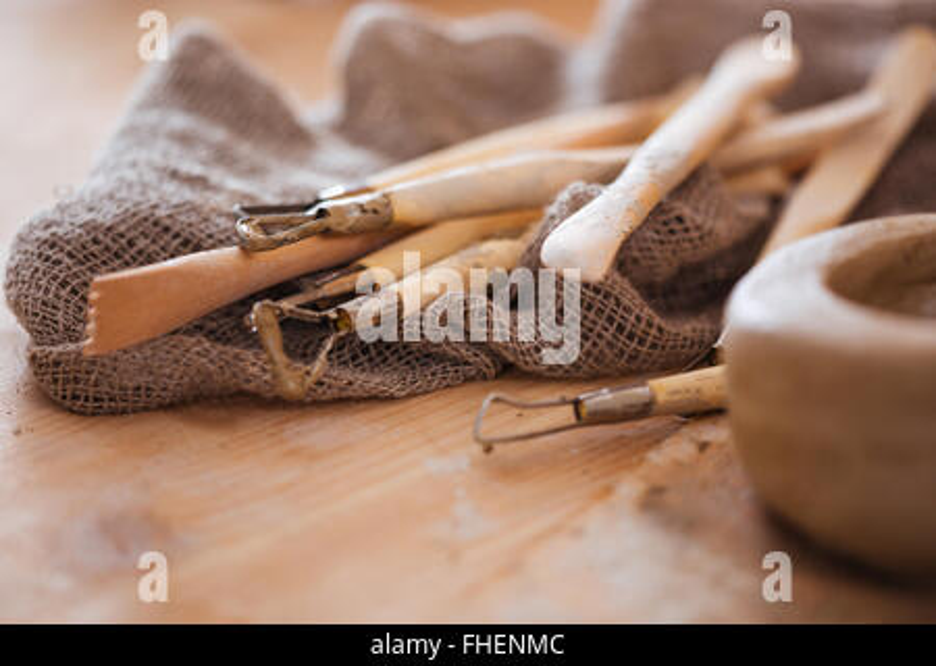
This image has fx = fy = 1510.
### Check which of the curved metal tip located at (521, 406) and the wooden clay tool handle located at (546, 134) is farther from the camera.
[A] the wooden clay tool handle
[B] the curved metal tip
A

